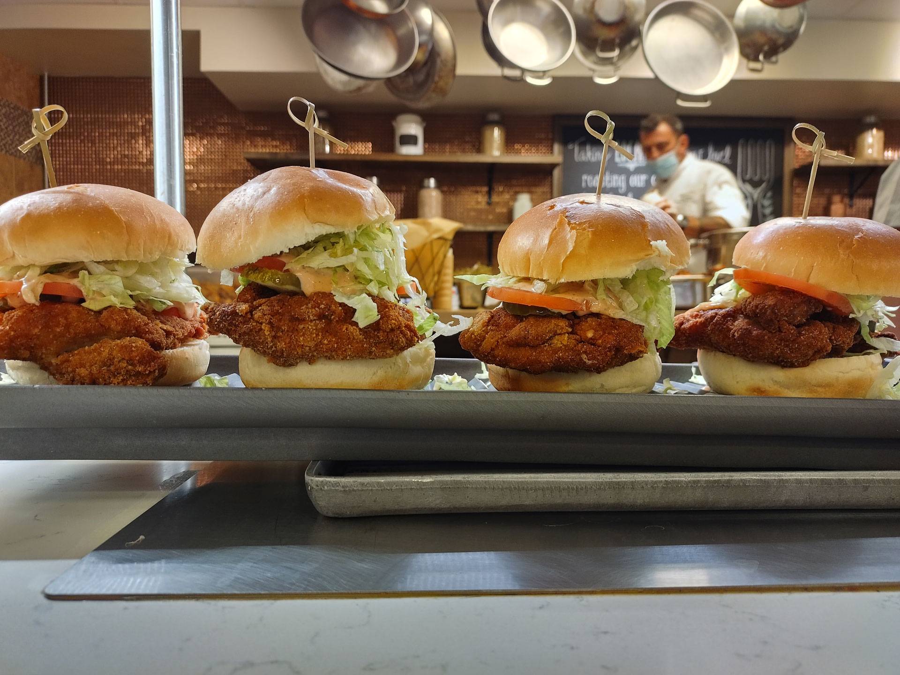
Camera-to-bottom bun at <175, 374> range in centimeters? 42.8 centimeters
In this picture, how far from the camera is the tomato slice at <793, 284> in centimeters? 43.4 centimeters
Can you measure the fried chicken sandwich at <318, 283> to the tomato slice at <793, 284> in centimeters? 25.2 centimeters
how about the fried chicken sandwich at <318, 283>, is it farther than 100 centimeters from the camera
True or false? false
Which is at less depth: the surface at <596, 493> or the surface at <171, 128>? the surface at <596, 493>
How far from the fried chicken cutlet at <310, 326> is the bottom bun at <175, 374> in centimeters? 8.5 centimeters
